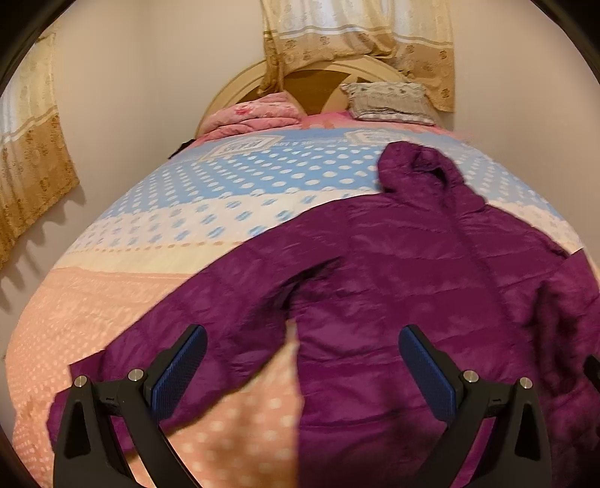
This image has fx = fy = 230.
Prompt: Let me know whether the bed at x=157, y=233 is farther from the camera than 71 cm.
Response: no

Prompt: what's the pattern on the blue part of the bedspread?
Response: white dots

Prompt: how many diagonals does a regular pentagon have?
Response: a regular pentagon has five diagonals.

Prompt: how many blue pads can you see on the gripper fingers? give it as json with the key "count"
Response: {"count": 2}

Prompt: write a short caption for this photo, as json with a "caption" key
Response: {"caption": "a purple jacket spread out on a bed in front of a gripper"}

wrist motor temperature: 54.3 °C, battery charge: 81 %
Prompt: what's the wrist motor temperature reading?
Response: the wrist motor temperature is 54.3 °c.

